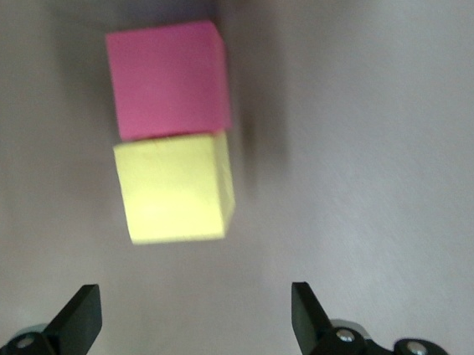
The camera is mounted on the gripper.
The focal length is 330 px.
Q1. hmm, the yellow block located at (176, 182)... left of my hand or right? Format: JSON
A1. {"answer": "left"}

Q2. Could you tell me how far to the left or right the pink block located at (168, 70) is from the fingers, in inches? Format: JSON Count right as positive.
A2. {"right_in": -0.6}

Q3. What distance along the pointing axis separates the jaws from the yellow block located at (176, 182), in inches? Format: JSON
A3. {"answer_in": 0.9}

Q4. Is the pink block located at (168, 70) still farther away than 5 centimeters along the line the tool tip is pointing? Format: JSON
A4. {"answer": false}

